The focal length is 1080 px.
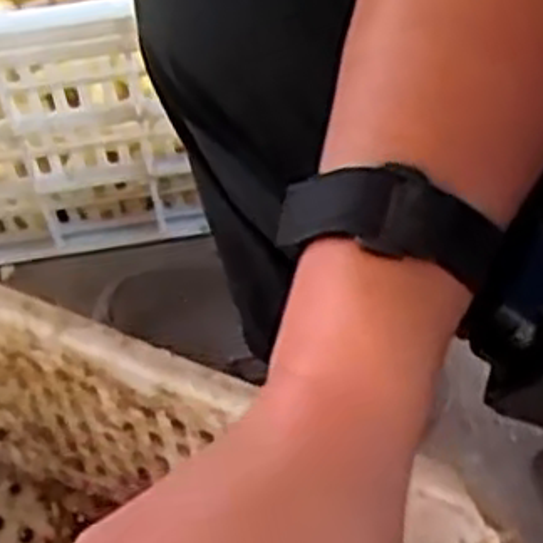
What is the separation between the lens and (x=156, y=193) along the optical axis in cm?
82.2

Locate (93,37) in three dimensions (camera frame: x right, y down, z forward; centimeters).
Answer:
(-10.5, -13.7, 62.4)

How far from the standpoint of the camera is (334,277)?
310 millimetres

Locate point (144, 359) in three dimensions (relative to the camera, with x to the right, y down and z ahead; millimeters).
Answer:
(-59, 41, 511)

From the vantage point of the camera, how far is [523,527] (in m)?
0.76

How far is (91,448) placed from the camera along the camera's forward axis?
674 mm

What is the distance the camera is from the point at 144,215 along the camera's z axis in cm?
84.5

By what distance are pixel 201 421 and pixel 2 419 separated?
0.682 feet

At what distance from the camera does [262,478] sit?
29.0 cm

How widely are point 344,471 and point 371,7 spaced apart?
5.66 inches

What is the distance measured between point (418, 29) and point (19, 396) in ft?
1.25

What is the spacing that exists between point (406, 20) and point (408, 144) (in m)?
0.04

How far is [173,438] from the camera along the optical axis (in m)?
0.58

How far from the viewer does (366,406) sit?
298 mm

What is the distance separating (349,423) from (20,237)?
0.59 metres

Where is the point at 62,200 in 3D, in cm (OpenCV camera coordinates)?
(-15.6, -5.4, 80.6)

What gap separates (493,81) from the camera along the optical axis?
1.052ft

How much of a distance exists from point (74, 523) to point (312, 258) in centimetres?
50.2
